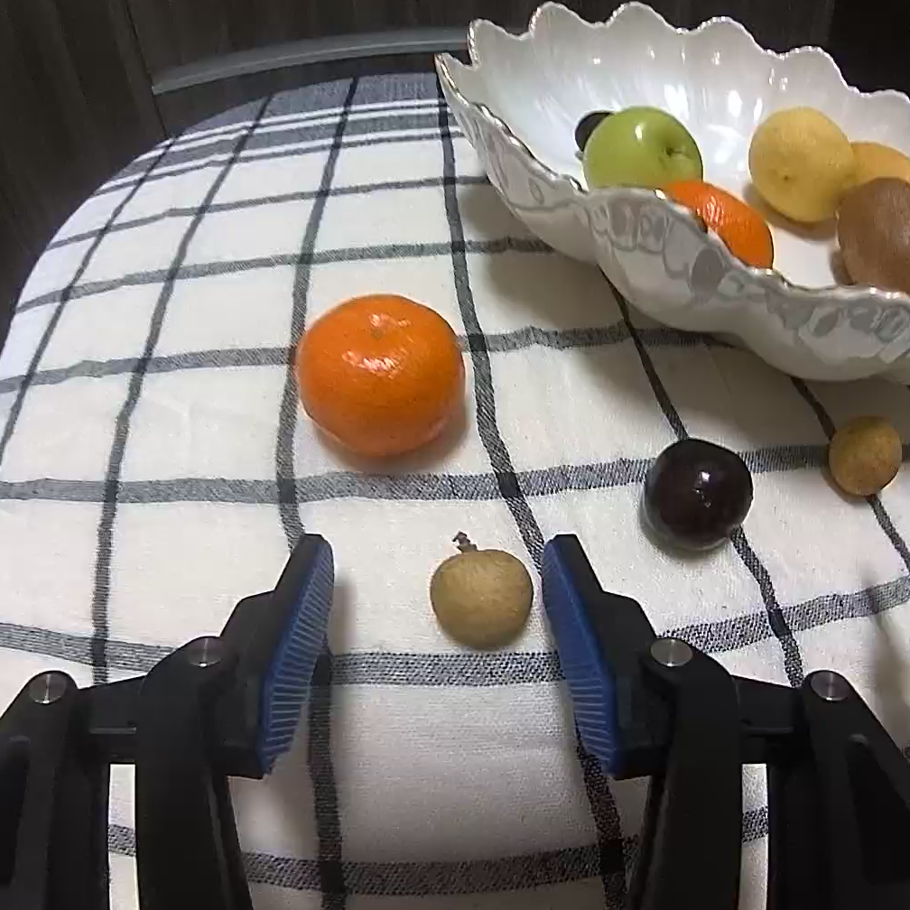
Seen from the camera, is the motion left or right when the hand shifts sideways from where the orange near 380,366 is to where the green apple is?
Right.
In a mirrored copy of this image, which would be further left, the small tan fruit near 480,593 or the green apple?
The green apple.
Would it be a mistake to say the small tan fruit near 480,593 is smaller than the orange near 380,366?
No.
